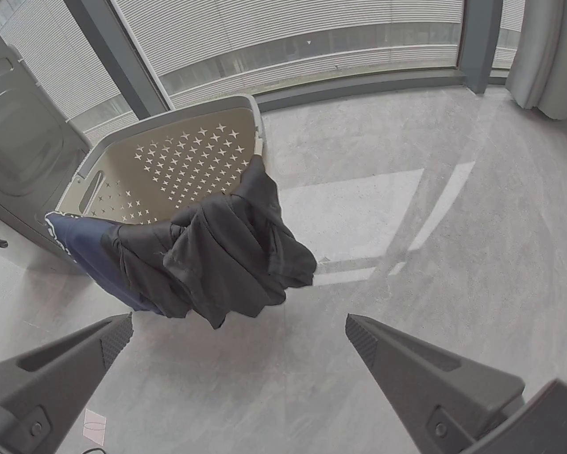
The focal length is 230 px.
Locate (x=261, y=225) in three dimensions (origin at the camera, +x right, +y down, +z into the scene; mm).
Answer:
(-24, -1, 259)

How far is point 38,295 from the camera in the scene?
0.586 meters

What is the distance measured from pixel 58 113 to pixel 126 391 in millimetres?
843

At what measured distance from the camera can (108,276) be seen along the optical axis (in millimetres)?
297

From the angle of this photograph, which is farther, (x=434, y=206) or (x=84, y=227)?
(x=434, y=206)

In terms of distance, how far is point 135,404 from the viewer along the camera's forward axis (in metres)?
0.410

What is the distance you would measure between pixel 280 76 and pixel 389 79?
483mm

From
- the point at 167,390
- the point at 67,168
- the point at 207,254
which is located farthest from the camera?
the point at 67,168

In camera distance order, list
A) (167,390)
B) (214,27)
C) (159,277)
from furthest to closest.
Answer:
1. (214,27)
2. (167,390)
3. (159,277)

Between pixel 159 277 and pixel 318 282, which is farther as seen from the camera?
pixel 318 282

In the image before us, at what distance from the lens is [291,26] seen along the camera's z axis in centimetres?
69.7

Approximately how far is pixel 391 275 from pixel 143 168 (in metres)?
0.638

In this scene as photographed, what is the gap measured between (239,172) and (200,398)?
523mm

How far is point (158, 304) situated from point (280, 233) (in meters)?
0.228

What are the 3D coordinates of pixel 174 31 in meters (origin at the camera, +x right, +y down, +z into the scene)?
(-0.388, -0.758, 0.627)

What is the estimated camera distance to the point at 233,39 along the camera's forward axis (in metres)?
0.708

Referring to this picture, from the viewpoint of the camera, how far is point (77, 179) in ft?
1.092

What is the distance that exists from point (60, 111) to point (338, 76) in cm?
110.3

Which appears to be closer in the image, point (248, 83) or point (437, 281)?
point (437, 281)

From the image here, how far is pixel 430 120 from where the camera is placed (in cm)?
76.8

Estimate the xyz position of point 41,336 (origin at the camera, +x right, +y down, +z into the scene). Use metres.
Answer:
(-0.827, 0.436, 0.497)

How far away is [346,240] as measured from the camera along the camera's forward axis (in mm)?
583

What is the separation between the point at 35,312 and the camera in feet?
1.794
